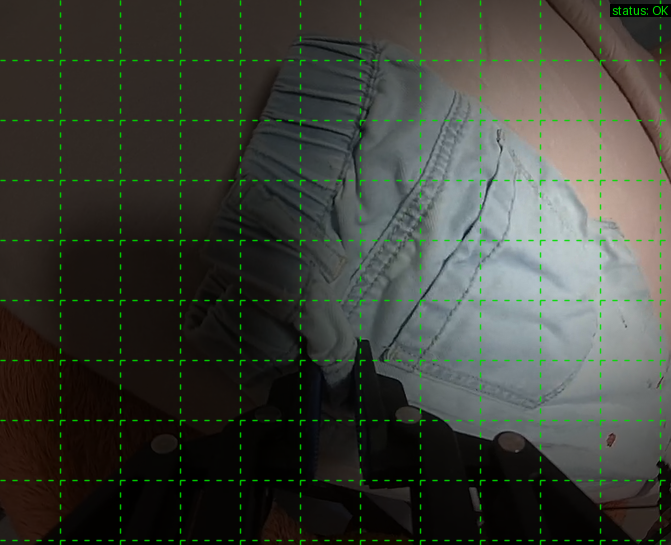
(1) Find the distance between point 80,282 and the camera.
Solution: approx. 10.4 cm
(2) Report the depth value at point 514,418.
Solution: approx. 16.2 cm
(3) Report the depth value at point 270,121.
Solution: approx. 12.1 cm
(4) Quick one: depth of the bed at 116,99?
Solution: approx. 11.5 cm
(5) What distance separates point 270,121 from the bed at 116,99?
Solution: approx. 7.8 cm
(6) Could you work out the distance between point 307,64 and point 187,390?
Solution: approx. 14.2 cm
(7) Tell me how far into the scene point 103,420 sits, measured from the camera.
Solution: approx. 10.2 cm
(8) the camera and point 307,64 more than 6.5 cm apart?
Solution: yes
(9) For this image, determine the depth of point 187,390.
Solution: approx. 11.6 cm
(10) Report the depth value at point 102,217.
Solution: approx. 11.0 cm
